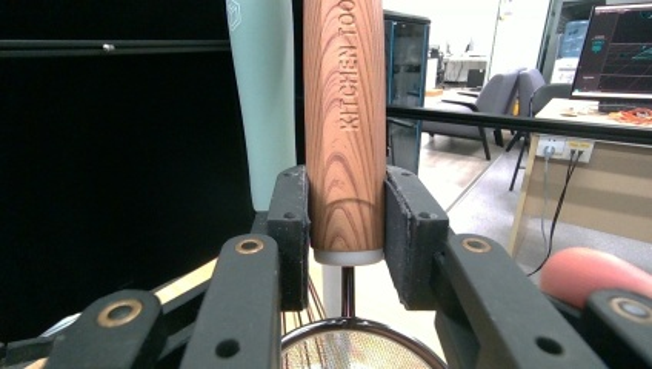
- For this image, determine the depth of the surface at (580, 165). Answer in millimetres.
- 1243 mm
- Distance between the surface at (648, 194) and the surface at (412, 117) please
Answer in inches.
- 34.2 in
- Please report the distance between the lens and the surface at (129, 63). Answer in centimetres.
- 101.7 cm
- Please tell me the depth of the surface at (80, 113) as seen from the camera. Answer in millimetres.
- 955 mm
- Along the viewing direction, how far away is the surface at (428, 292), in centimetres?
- 8.3 cm
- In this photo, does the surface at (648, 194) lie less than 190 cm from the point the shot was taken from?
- Yes
